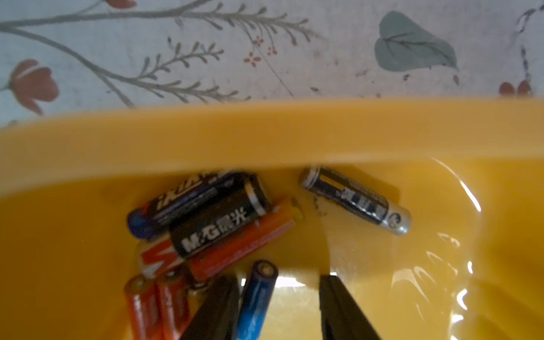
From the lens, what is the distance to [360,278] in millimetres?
97

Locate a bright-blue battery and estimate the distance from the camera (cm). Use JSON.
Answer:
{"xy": [255, 316], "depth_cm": 9.2}

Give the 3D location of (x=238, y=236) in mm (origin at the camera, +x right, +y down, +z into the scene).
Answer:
(-11, 21, 86)

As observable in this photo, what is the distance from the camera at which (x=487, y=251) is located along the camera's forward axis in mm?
88

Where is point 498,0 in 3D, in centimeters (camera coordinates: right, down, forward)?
(7.7, -5.4, 7.4)

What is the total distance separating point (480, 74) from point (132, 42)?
0.120 m

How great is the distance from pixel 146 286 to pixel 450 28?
0.131 m

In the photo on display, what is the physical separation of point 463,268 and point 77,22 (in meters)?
0.160

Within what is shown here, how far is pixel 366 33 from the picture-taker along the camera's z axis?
7.7 centimetres

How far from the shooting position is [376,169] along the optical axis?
0.292ft

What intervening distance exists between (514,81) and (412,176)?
0.048 metres

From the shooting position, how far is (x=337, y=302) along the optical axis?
0.253 ft

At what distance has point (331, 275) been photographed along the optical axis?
0.092 meters

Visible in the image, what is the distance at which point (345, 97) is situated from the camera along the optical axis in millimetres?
82

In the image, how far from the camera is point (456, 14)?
75mm
